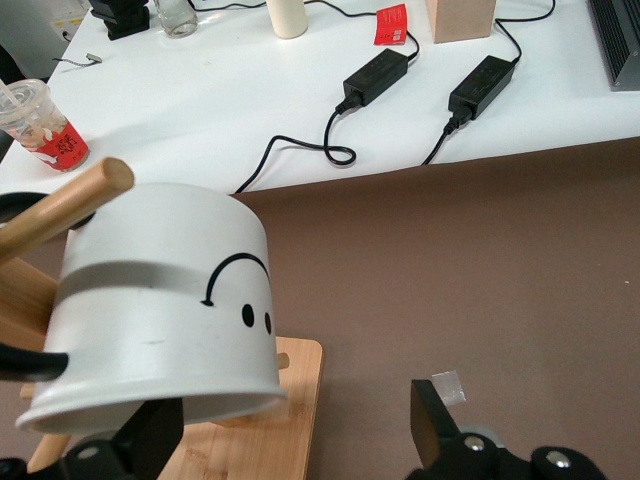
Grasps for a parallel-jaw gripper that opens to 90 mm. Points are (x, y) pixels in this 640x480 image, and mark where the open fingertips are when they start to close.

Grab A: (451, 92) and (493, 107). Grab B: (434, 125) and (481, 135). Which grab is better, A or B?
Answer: A

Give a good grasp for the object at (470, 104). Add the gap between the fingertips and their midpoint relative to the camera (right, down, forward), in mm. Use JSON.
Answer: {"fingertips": [[447, 89], [503, 105]], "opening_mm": 86, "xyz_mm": [223, -216, 566]}

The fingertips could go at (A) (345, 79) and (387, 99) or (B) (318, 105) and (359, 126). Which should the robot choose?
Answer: A

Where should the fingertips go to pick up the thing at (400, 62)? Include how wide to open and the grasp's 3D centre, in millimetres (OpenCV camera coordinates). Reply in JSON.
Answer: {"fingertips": [[340, 84], [384, 100]], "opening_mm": 86, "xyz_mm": [61, -241, 611]}

